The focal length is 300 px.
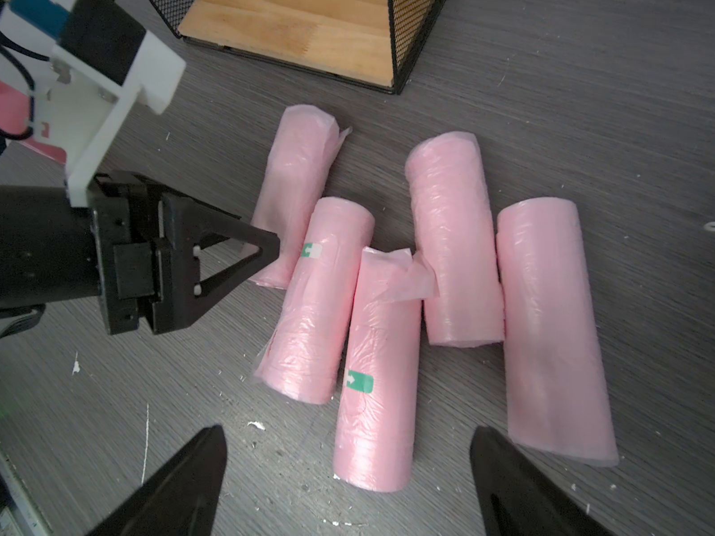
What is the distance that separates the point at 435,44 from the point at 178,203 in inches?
10.97

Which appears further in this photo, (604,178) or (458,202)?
(604,178)

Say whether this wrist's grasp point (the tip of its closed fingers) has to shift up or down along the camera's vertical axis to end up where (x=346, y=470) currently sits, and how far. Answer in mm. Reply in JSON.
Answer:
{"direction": "down", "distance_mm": 62}

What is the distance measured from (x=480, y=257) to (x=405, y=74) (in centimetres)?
19.2

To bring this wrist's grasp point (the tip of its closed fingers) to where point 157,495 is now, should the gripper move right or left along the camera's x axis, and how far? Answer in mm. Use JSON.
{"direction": "left", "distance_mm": 44}

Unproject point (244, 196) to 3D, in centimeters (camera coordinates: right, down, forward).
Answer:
(-11.2, -6.6, 29.6)

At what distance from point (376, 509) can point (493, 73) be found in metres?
0.343

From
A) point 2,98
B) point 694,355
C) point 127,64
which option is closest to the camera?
point 127,64

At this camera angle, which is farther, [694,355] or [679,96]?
[679,96]

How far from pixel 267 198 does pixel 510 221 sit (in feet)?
0.589

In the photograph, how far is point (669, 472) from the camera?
0.591 ft

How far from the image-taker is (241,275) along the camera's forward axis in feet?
0.639

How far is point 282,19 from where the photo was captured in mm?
325

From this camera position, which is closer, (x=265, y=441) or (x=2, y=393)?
(x=265, y=441)

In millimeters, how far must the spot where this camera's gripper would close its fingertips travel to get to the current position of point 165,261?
124

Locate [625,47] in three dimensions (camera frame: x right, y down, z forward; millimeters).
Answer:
(221, -169, 253)

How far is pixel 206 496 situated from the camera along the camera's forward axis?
0.087 meters

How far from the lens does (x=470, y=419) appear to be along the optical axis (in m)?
0.208

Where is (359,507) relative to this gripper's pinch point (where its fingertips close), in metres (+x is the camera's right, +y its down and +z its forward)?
(0.002, 0.105, 0.115)

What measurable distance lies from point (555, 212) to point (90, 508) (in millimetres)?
421

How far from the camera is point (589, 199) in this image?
22.8 centimetres

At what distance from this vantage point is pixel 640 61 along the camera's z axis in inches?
9.72

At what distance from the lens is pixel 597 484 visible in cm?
18.5

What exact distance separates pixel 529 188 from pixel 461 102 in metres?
0.096

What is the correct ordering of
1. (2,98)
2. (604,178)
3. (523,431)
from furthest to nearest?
(2,98)
(604,178)
(523,431)

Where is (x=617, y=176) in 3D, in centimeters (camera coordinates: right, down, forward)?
(19.4, -6.4, 22.8)

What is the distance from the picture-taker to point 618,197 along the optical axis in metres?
0.224
